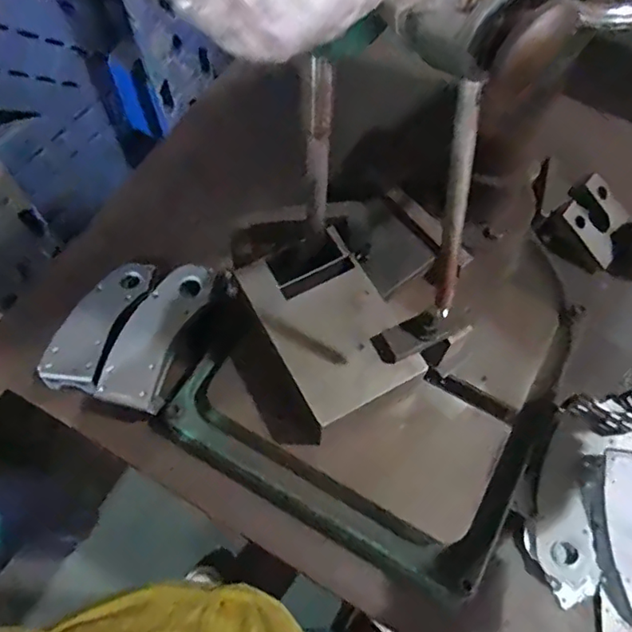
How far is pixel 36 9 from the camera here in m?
0.806

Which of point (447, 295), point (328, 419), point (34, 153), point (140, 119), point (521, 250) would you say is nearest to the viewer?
point (447, 295)

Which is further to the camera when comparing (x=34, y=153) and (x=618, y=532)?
(x=34, y=153)

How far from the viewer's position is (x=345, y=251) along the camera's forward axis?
0.571 meters

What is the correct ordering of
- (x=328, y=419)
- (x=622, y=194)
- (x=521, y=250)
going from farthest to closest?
1. (x=622, y=194)
2. (x=521, y=250)
3. (x=328, y=419)

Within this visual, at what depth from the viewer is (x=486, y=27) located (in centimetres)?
25.0

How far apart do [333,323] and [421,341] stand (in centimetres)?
8.7

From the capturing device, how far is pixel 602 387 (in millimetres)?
669

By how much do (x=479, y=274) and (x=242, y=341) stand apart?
0.937 feet

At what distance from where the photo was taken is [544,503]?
589 mm

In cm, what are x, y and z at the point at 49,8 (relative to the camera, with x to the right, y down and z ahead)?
(-39.2, -45.2, 81.9)

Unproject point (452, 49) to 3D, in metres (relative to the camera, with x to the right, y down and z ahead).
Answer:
(0.063, -0.123, 0.257)

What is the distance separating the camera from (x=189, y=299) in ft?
2.053

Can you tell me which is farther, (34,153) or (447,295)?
(34,153)

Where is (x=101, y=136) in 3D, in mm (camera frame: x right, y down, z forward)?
(-398, -333, 1037)

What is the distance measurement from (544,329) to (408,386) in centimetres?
17.8

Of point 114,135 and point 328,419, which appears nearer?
point 328,419

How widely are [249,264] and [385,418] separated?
0.213 m

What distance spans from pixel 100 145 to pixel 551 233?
2.643 ft

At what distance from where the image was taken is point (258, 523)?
0.627 metres

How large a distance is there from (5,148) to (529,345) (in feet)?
2.804

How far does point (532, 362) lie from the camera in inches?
24.05

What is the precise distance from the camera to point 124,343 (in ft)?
2.008
